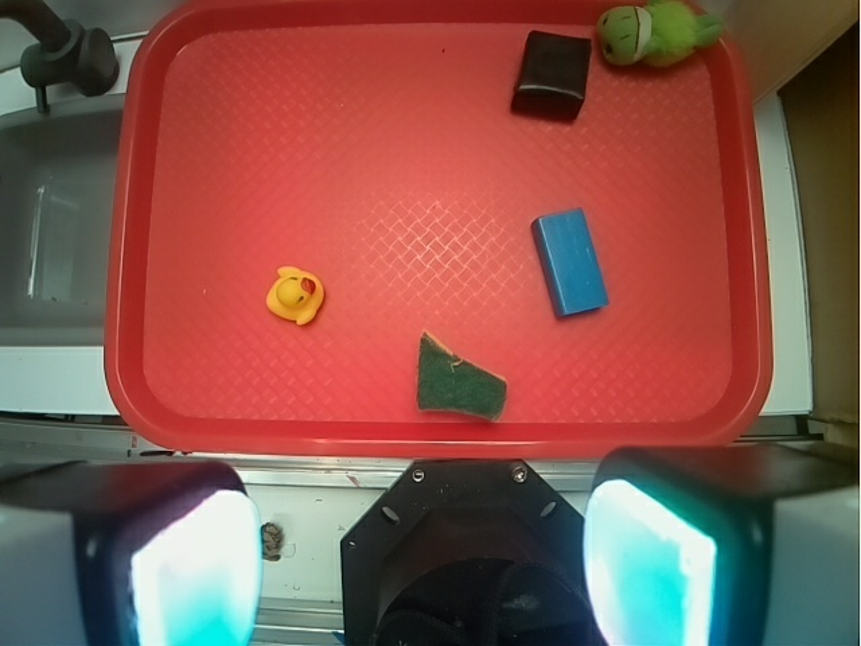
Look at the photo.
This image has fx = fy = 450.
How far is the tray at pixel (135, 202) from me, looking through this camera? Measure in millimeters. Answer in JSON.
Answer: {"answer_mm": 276}
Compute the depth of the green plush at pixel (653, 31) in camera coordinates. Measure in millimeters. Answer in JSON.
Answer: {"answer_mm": 252}
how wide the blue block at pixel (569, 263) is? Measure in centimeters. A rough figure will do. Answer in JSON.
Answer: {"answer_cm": 3}
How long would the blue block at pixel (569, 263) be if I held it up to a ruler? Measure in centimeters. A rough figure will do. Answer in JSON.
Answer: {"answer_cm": 6}
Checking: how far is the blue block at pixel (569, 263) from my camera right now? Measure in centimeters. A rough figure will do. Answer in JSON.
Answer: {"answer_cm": 26}
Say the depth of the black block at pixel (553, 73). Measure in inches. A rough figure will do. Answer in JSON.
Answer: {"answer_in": 10}
